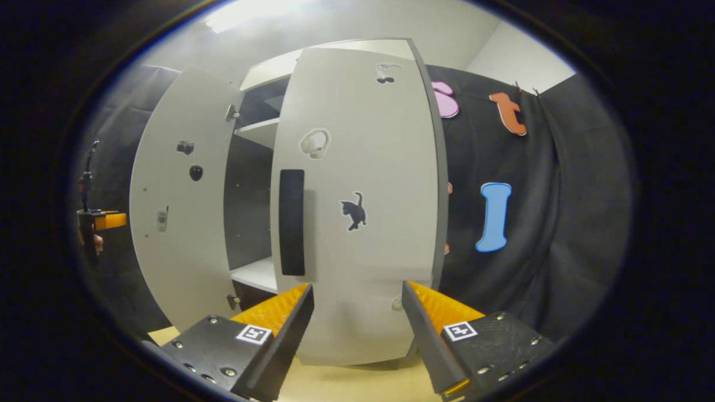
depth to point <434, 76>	612 millimetres
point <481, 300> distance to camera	597 millimetres
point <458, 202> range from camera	616 millimetres
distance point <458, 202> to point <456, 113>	406 millimetres
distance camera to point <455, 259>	624 millimetres
